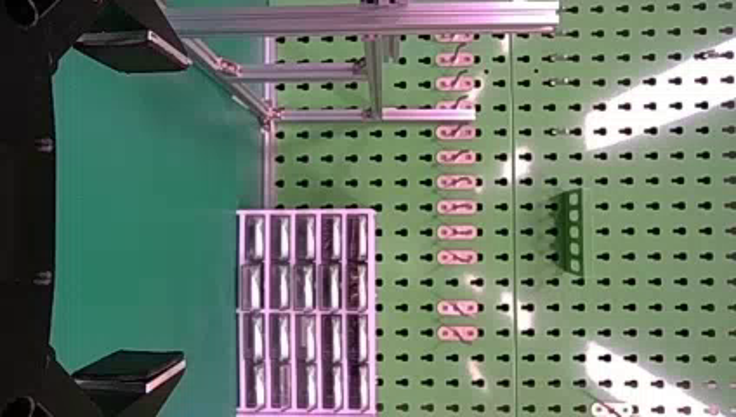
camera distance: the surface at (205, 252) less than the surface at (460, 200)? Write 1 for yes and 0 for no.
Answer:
1
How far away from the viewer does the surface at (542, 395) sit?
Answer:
About 727 mm.
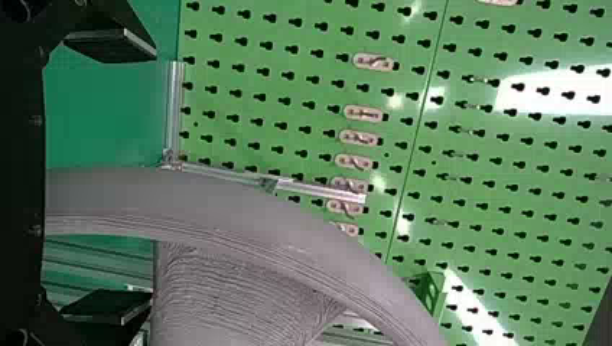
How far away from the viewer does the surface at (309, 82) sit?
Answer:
About 615 mm.
